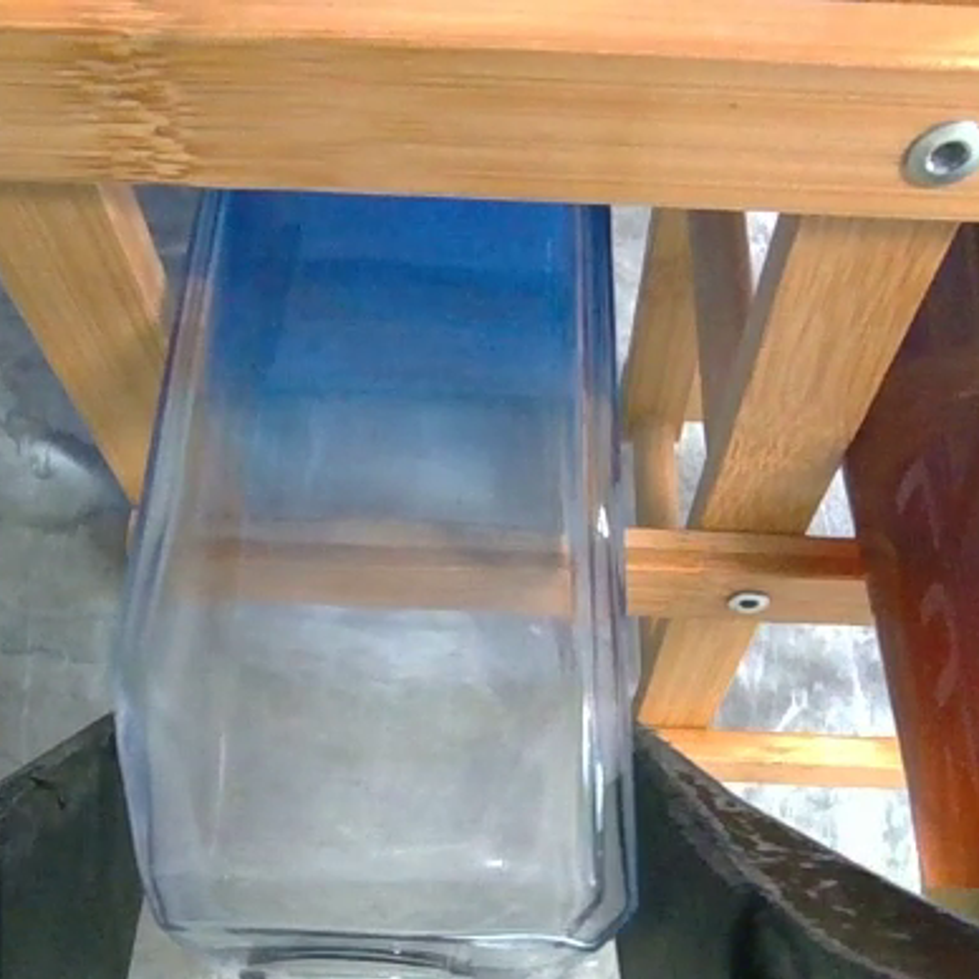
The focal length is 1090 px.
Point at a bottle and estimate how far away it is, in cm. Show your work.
Pixel: (369, 657)
Edges: (119, 704), (629, 697)
Size in the image = √((629 - 119)² + (704 - 697)²) = 510 px
Actual size ≈ 5.6 cm
Distance = focal length × actual size / size in the image = 1090 × 5.6 / 510 = 12.0 cm
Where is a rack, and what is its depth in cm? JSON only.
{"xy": [712, 112], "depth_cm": 10.7}
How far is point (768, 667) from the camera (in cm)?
38.2
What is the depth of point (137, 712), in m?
0.12
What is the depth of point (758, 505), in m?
0.19
